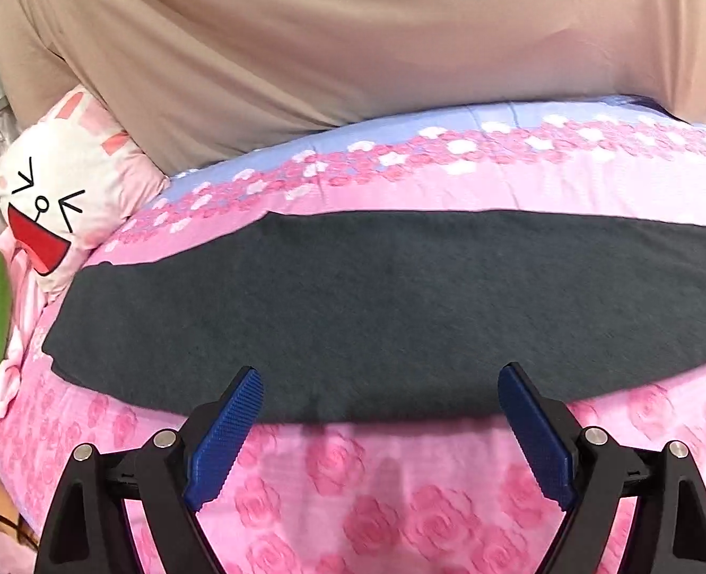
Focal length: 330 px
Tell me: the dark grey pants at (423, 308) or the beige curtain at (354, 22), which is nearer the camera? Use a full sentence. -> Between the dark grey pants at (423, 308) and the beige curtain at (354, 22), the lens is nearest to the dark grey pants.
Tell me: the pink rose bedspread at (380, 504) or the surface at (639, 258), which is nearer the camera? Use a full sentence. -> Between the pink rose bedspread at (380, 504) and the surface at (639, 258), the lens is nearest to the pink rose bedspread at (380, 504).
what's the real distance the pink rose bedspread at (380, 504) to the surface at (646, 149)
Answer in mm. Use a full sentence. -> The actual distance between the pink rose bedspread at (380, 504) and the surface at (646, 149) is close to 518 mm.
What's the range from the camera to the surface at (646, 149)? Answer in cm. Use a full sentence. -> The surface at (646, 149) has a depth from the camera of 28.8 cm.
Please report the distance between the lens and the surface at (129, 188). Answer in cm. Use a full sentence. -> The estimated depth of the surface at (129, 188) from the camera is 53.9 cm.
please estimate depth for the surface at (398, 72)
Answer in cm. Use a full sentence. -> The distance from the camera to the surface at (398, 72) is 40.6 cm.
